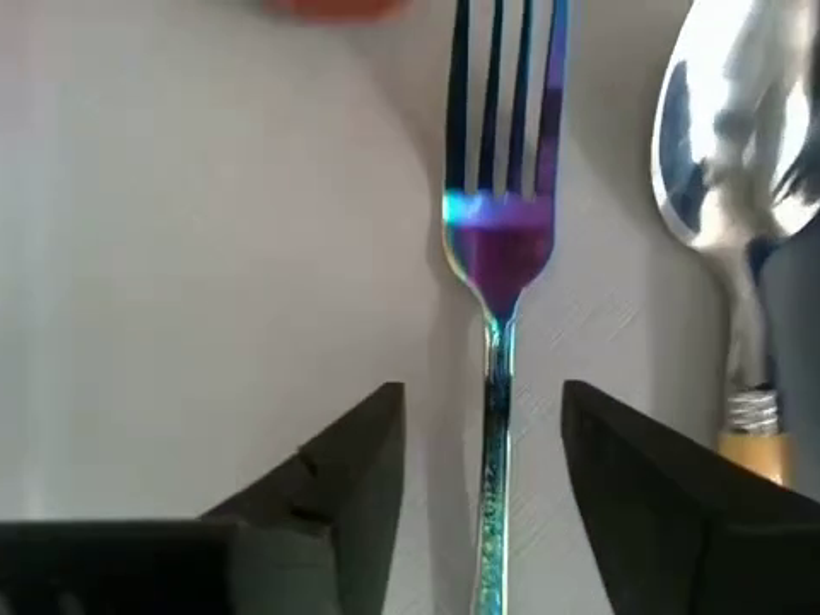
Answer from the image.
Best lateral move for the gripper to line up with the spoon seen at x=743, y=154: right.
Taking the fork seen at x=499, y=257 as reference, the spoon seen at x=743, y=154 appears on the right side in the photo.
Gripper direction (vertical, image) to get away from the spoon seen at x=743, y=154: down.
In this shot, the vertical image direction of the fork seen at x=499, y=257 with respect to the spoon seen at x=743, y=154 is down.
